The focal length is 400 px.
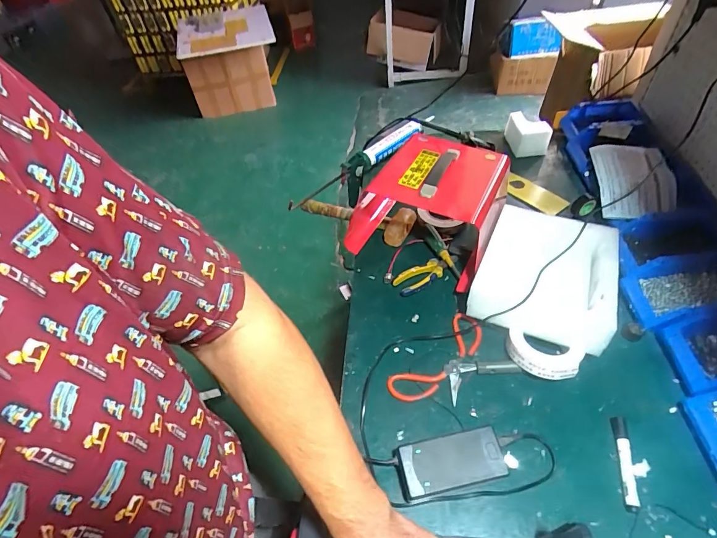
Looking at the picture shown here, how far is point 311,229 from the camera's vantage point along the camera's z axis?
204.3 centimetres

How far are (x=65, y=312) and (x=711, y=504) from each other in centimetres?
77.9

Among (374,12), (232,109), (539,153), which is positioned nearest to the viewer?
(539,153)

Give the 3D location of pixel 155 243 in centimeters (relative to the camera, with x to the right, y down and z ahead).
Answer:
(-12.7, -1.6, 25.2)

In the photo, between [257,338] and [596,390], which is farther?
[596,390]

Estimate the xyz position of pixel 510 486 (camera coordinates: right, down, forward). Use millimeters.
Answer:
(223, 318, 591)

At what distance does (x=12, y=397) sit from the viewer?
0.150 m

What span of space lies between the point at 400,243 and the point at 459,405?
37.6cm

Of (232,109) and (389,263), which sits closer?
(389,263)

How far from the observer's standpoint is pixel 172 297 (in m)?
0.265

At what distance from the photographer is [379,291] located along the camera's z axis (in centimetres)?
84.4

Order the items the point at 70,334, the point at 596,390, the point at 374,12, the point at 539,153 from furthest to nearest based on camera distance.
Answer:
the point at 374,12 > the point at 539,153 > the point at 596,390 > the point at 70,334

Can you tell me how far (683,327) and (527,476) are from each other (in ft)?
1.214

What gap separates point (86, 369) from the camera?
7.41 inches

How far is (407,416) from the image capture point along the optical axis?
26.27 inches

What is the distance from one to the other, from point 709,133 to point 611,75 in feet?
1.152

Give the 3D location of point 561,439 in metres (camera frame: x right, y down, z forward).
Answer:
(0.316, 0.266, 0.627)

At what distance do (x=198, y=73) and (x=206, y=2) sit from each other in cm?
43.3

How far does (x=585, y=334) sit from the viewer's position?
2.197 feet

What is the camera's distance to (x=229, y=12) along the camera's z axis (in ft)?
6.749

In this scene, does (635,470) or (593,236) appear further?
(593,236)

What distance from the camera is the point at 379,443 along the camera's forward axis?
0.646 metres

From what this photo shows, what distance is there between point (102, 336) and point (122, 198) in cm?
8.1
